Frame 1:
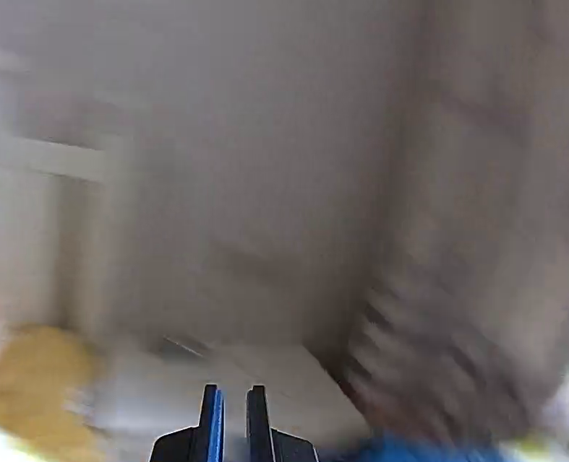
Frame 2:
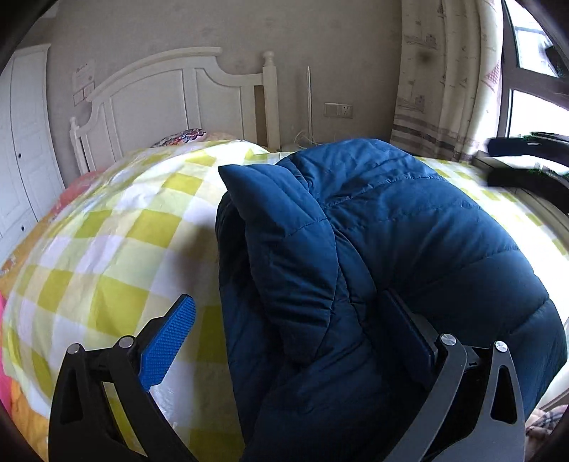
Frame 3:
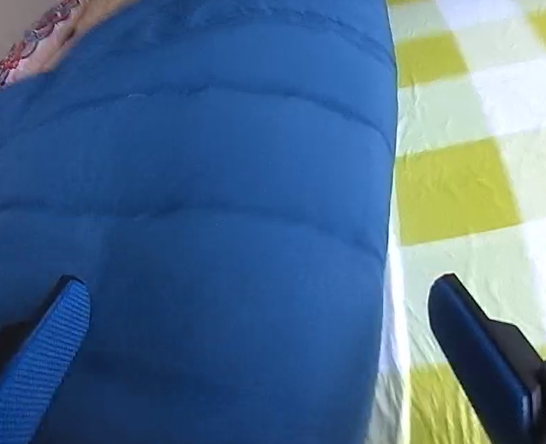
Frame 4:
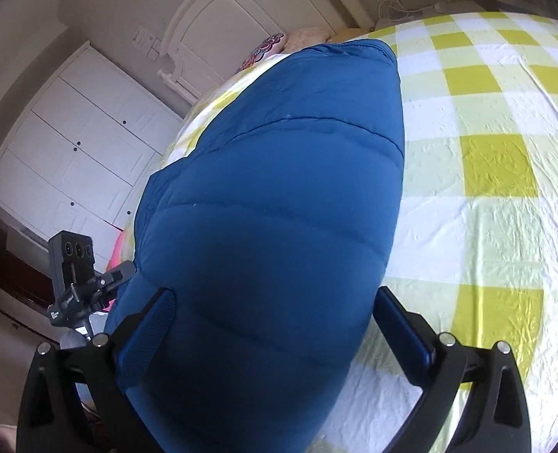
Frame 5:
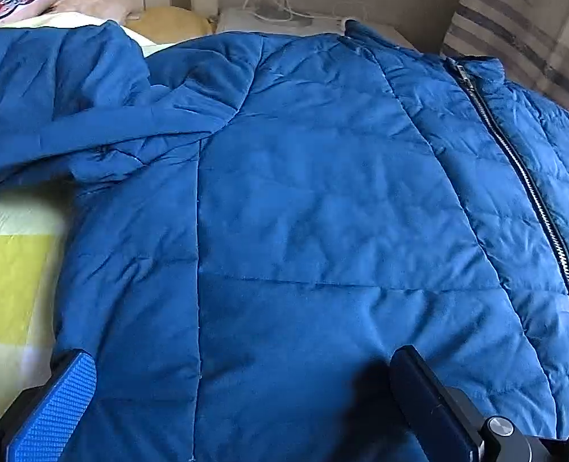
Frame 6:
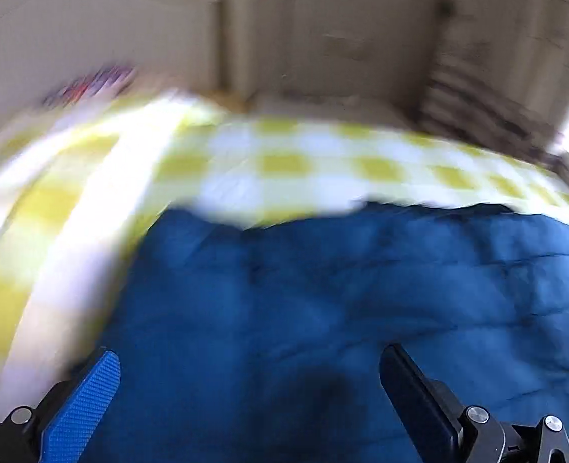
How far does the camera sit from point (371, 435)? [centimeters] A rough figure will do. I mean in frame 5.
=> Point (371, 435) sits about 9 cm away.
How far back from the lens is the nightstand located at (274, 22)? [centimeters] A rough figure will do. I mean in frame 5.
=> Roughly 73 cm.
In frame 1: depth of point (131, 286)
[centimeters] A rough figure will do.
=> The depth is 98 cm.
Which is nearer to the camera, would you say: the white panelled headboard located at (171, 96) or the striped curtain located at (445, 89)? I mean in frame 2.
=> Closer: the striped curtain
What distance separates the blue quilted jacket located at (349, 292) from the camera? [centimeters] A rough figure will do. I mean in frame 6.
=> Maybe 16 cm.
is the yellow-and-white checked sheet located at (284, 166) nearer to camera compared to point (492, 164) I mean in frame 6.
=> Yes
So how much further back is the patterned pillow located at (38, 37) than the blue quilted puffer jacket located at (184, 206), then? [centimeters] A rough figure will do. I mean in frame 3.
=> Roughly 73 cm farther from the camera.
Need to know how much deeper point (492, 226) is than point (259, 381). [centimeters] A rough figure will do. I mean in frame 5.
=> Point (492, 226) is 7 cm farther back.
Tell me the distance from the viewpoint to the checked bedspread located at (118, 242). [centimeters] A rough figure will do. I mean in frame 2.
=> Close to 19 cm.
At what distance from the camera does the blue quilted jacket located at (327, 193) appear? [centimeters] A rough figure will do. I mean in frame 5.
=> Roughly 15 cm from the viewpoint.
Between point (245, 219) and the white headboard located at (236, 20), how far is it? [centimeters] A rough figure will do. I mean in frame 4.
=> Roughly 135 cm.
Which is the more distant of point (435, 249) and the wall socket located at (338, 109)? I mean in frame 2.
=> The wall socket located at (338, 109) is farther.
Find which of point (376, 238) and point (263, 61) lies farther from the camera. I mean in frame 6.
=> Point (263, 61), it's more distant.
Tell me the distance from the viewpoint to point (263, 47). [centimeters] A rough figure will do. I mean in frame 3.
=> Estimated at 19 cm.
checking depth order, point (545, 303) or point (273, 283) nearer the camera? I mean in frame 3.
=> That would be point (273, 283).
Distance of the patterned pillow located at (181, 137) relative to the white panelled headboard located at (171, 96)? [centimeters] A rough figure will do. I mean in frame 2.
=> About 37 cm apart.
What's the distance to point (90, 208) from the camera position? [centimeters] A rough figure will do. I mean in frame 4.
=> Close to 148 cm.
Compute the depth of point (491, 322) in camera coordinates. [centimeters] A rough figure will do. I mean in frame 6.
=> It's roughly 15 cm from the lens.
